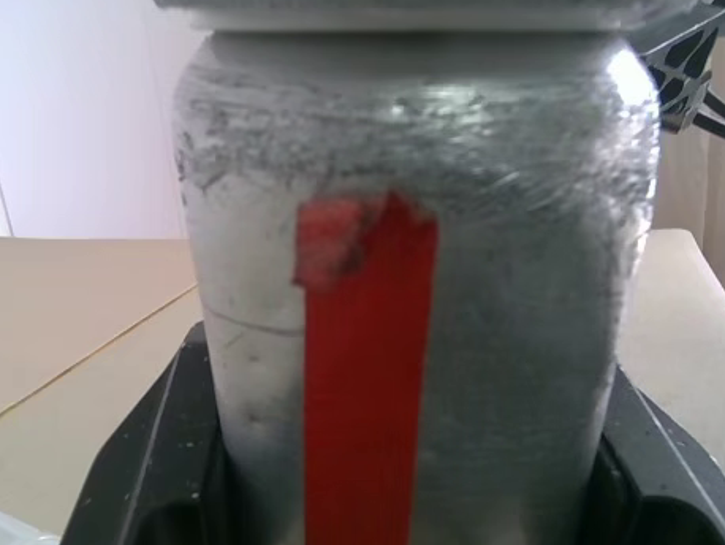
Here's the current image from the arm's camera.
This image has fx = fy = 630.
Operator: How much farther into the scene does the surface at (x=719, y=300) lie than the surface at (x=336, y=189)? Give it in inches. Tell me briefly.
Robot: Around 14.0 inches deeper.
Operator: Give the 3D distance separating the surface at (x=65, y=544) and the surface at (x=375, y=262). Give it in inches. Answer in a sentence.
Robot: It's about 1.6 inches.
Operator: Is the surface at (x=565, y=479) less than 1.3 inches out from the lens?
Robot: Nope.
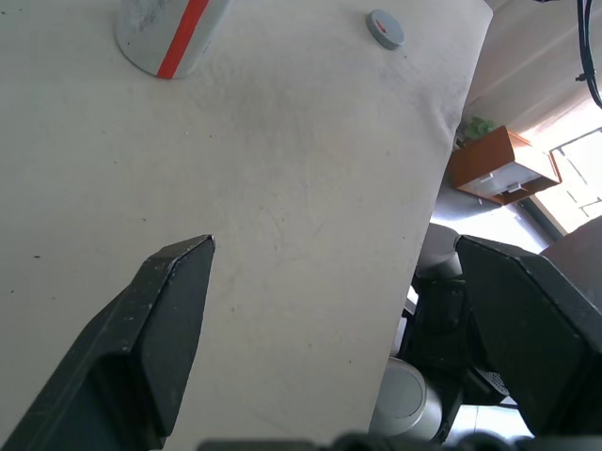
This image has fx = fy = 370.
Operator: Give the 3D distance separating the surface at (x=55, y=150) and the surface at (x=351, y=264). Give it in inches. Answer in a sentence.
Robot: It's about 7.3 inches.
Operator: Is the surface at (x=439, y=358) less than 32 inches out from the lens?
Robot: Yep.
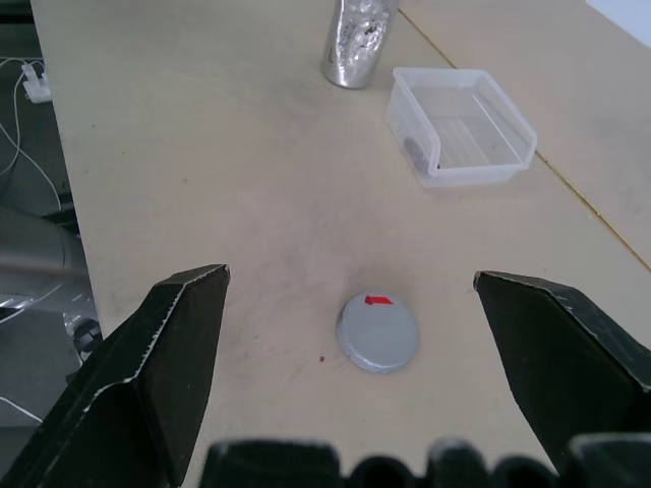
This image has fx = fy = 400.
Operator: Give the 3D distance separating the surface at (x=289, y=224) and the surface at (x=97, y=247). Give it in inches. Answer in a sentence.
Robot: It's about 4.6 inches.
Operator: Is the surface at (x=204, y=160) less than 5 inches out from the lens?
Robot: Nope.
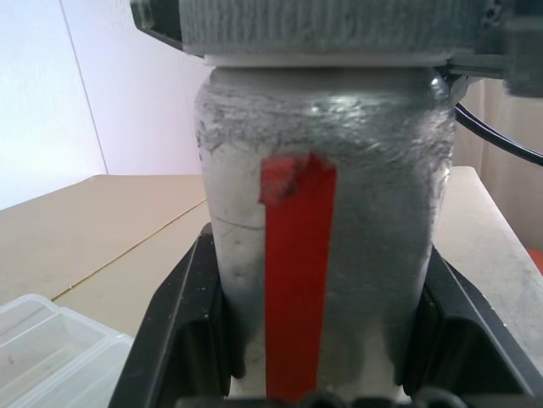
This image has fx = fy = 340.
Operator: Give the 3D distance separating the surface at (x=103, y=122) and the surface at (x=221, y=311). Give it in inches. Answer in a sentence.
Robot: It's about 34.9 inches.
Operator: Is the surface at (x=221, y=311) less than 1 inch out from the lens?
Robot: Nope.
